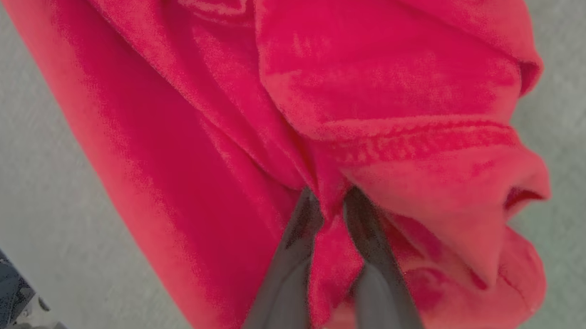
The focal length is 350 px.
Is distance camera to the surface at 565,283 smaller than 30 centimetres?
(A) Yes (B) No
A
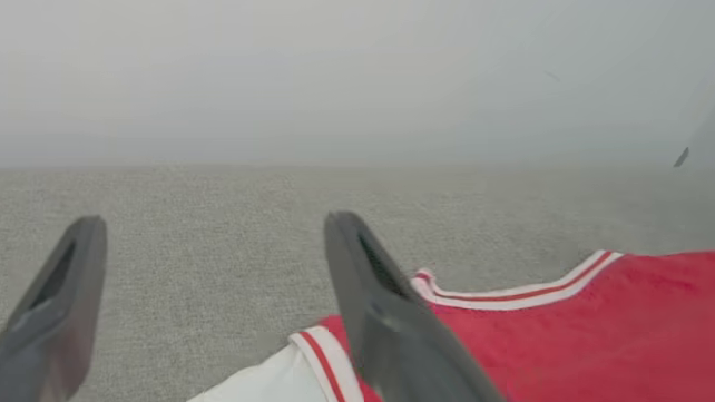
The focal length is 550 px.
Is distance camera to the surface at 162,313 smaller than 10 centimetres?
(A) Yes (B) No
B
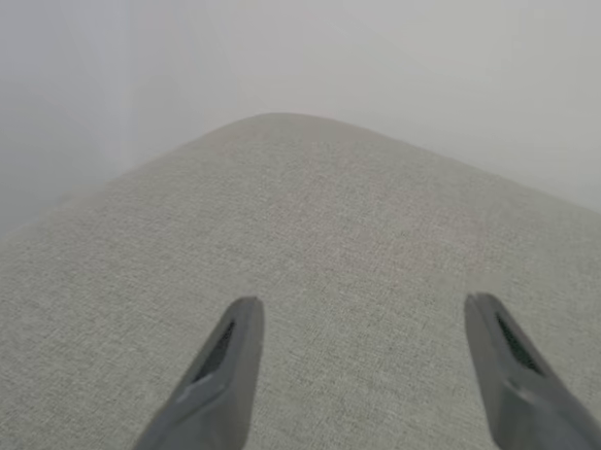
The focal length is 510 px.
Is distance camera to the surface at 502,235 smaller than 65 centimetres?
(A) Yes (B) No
A
